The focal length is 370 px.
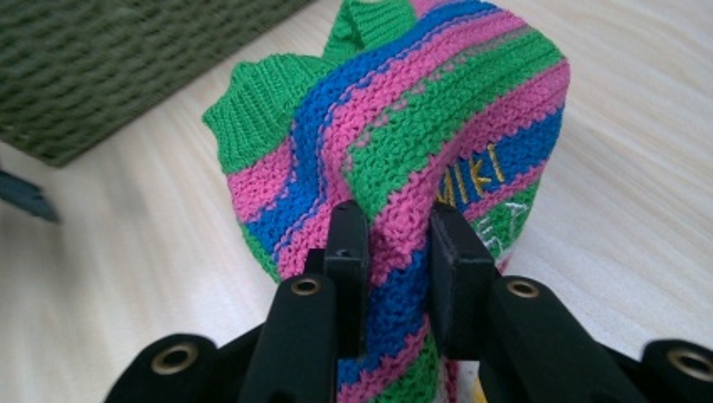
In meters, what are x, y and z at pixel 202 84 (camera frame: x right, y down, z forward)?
(-0.132, -0.101, 0.314)

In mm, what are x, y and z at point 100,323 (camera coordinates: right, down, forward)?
(-168, 80, 238)

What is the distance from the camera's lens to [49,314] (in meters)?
0.250

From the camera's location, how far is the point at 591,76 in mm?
230

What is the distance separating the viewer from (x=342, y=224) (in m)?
0.086

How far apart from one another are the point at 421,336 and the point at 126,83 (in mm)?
310

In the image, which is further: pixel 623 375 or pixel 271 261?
pixel 271 261

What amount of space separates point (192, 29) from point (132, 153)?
112 mm

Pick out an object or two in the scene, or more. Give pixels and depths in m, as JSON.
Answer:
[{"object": "sock", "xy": [396, 158], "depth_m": 0.091}, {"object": "basket", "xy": [126, 68], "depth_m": 0.282}]

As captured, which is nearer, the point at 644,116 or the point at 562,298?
the point at 562,298

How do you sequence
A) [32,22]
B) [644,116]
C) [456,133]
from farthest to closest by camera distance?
[32,22] > [644,116] > [456,133]

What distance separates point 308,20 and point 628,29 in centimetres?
23.8

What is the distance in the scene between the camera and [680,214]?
7.30 inches

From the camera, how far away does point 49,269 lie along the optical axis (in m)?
0.267

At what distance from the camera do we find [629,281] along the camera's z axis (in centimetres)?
17.8

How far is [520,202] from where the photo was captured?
0.406 ft

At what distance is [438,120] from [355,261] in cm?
4.5

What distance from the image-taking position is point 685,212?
0.608 feet
